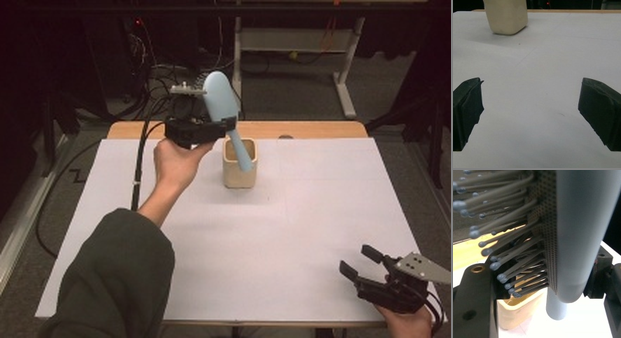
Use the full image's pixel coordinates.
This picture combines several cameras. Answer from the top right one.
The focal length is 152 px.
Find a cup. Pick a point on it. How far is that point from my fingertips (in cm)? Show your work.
Where the fingertips would meet: at (530, 95), depth ~ 11.2 cm
Cup: at (508, 17), depth ~ 33.3 cm
Forward = object depth - fingertip depth = 33.3 - 11.2 = 22.1 cm
Right of the fingertips ~ -3.1 cm
Down from the fingertips ~ -15.5 cm
Straight-line distance = sqrt(forward**2 + right**2 + down**2) = sqrt(22.1**2 + (-3.1)**2 + (-15.5)**2) = 27.2 cm
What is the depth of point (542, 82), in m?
0.217
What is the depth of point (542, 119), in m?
0.168
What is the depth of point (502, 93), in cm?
21.2
